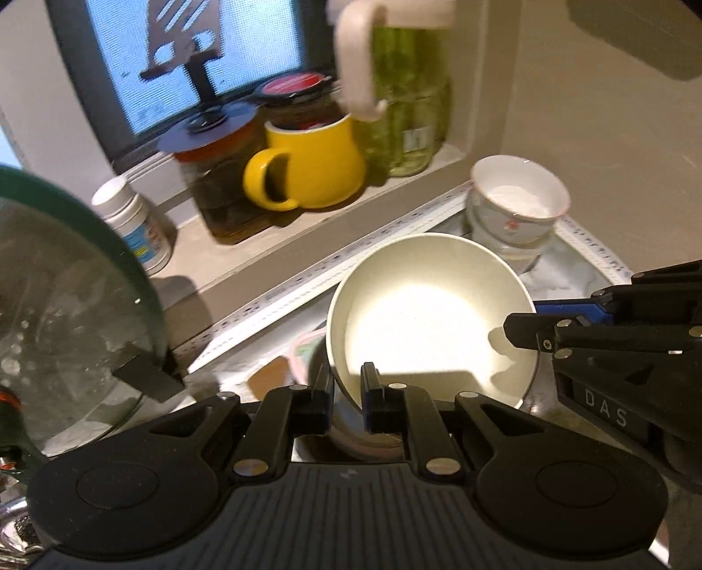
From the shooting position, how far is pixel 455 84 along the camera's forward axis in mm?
303

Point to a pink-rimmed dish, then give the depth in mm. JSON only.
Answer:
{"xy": [303, 355], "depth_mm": 272}

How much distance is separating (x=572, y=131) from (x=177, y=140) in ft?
1.315

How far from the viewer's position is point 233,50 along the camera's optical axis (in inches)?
9.14

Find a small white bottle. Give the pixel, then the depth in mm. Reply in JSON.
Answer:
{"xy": [132, 224], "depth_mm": 230}

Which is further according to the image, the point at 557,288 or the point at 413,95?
the point at 557,288

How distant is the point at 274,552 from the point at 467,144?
1.337ft

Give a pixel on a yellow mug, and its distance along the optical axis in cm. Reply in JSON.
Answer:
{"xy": [312, 173], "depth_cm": 26.4}

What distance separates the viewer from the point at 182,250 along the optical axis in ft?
0.955

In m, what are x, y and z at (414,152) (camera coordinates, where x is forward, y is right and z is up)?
(0.300, 0.066, 0.138)

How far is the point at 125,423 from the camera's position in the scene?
25.9 centimetres

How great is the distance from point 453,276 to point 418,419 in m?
0.128

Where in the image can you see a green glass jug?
(408,92)

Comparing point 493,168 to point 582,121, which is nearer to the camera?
point 582,121

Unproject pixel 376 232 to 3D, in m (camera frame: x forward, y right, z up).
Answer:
(0.355, 0.031, 0.065)

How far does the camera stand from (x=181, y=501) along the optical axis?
0.148 feet

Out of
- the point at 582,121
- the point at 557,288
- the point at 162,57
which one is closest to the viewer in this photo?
the point at 162,57

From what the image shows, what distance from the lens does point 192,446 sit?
0.062 metres

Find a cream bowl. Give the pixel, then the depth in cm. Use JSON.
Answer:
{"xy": [432, 320], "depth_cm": 19.3}

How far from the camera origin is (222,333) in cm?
30.8

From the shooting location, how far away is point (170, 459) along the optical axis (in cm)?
5.6

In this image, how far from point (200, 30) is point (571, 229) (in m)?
0.451
